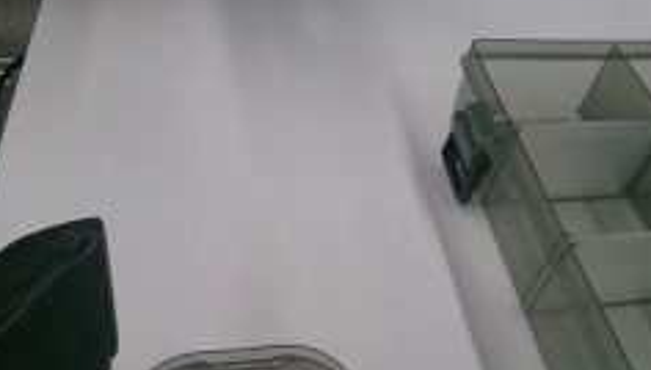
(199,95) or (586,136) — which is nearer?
(586,136)

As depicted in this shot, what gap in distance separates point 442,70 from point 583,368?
166mm

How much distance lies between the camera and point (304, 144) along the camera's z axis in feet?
0.809

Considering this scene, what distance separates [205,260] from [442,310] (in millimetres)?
82

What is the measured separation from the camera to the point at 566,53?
0.239 metres

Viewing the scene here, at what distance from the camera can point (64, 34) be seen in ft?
0.924

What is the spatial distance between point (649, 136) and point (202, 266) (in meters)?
0.166

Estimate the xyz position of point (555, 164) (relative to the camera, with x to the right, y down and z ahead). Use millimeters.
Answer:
(85, -8, 217)

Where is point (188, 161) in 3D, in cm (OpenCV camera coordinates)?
(-5.3, -0.9, 23.5)

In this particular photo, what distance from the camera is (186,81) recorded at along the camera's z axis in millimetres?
267

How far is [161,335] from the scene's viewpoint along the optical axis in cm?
18.6

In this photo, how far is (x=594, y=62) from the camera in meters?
0.243

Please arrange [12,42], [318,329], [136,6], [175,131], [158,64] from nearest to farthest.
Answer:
1. [318,329]
2. [175,131]
3. [158,64]
4. [136,6]
5. [12,42]

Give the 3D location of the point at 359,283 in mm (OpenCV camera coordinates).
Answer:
(12, 33, 204)

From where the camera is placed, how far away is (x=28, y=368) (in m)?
0.067

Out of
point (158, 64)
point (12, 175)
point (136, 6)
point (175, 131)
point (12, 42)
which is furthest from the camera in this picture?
point (12, 42)

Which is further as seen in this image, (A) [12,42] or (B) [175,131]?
(A) [12,42]

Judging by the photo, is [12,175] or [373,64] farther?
[373,64]

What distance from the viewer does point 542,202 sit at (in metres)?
0.182

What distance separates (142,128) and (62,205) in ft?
0.152

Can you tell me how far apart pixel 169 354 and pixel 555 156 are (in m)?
0.148

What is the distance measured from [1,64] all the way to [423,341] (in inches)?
51.28

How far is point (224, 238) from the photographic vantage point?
21.2 centimetres
